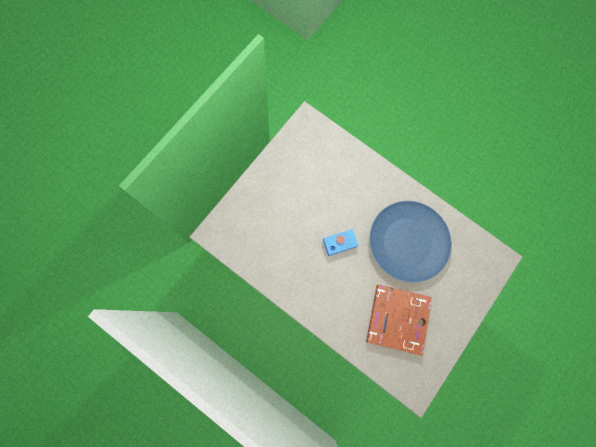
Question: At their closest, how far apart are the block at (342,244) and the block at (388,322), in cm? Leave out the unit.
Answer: 12

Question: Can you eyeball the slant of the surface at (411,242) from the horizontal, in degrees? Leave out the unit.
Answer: 0

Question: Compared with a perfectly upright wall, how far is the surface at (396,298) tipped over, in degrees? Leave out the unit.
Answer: 90

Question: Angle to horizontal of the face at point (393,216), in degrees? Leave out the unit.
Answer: 23

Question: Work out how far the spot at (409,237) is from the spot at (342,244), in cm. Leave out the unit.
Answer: 20

